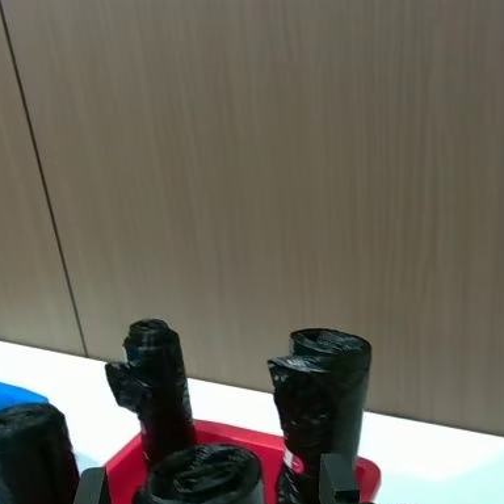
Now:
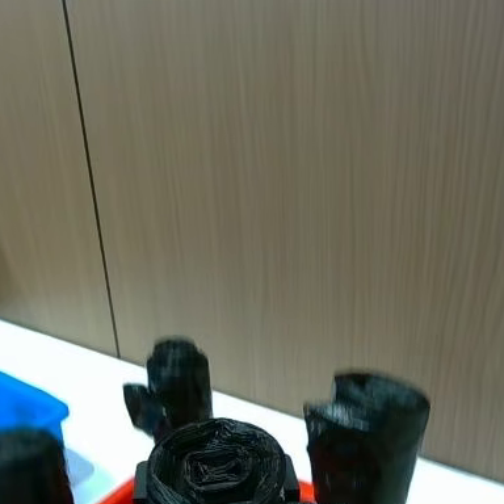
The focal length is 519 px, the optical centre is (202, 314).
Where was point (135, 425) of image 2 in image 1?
[119, 402]
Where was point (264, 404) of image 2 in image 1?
[230, 383]
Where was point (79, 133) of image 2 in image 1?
[29, 142]
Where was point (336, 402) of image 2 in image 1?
[295, 355]
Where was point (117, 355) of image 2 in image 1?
[85, 354]
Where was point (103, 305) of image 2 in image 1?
[66, 306]
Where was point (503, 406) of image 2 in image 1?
[438, 355]
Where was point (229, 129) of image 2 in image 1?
[174, 129]
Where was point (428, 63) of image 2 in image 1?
[346, 61]
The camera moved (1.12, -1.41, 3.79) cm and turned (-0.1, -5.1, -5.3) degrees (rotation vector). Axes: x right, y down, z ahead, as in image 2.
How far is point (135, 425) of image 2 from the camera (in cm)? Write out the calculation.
Same point in image 1: (119, 402)
Lens distortion: small
Corrected for the turn = (119, 402) rotated by (0.1, 5.1, 5.3) degrees = (158, 394)
Shift in y = 394 - 425 = -31 px
Pixels from centre = 394 - 314 = 80 px
Depth = (focal length * move down - pixels from centre * move ahead) / shift = (519 * (-1.41) - 80 * 3.79) / (-31) = (-731.79 - 303.2) / (-31) = -1034.99 / (-31) = 33.4 cm
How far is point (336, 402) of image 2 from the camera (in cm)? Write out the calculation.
Same point in image 1: (295, 355)
Lens distortion: small
Corrected for the turn = (295, 355) rotated by (0.1, 5.1, 5.3) degrees = (339, 366)
Shift in y = 366 - 402 = -36 px
Pixels from centre = 366 - 314 = 52 px
Depth = (focal length * move down - pixels from centre * move ahead) / shift = (519 * (-1.41) - 52 * 3.79) / (-36) = (-731.79 - 197.08) / (-36) = -928.87 / (-36) = 25.8 cm
